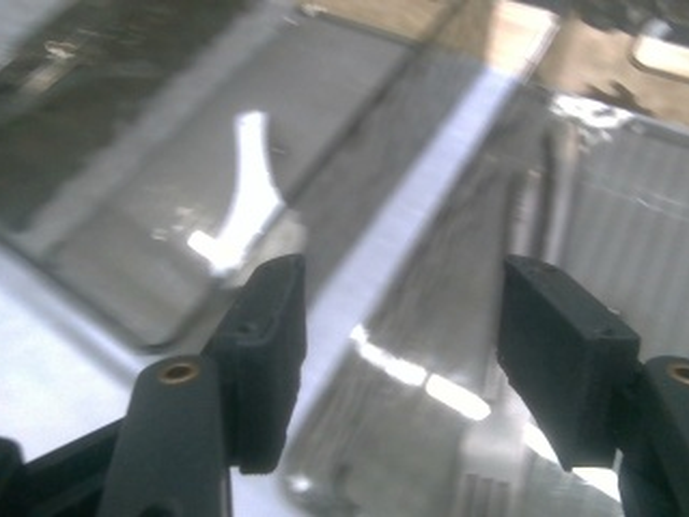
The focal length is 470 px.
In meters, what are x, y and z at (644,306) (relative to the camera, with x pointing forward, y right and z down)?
(0.210, 0.138, 0.022)

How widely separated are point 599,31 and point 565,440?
0.796ft

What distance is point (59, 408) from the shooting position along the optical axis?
0.23 metres

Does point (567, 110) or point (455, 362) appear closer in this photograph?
point (455, 362)

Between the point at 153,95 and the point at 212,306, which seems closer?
the point at 212,306

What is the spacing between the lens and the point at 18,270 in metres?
0.27

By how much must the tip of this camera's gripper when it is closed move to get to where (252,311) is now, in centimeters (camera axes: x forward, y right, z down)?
(-3.5, -2.8, 0.2)

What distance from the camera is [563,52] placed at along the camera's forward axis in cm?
25.9

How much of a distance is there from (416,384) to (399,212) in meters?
0.09

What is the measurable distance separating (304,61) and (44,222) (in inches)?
7.55

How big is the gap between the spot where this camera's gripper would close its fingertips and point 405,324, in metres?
0.11

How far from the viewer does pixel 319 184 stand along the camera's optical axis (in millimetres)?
182

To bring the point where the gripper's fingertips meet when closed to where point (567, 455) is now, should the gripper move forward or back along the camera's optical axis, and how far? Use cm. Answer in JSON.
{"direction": "back", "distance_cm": 3.9}

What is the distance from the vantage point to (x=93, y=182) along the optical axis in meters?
0.29

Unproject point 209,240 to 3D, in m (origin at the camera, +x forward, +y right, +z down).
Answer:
(0.260, -0.074, -0.010)

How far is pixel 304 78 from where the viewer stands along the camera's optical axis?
0.31 m

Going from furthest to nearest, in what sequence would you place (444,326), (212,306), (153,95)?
1. (153,95)
2. (444,326)
3. (212,306)

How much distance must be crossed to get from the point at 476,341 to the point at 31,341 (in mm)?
224

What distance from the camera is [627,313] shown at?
0.687 ft

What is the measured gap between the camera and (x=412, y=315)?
22.3cm

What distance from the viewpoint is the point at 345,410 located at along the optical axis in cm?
20.7

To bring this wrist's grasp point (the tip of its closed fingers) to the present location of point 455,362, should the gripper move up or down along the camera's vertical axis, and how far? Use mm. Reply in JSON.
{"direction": "down", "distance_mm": 40}

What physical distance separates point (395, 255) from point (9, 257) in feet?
0.72

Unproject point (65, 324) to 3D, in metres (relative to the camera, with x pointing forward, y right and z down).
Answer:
(0.247, -0.145, 0.034)

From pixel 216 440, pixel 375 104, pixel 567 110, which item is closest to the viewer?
pixel 216 440
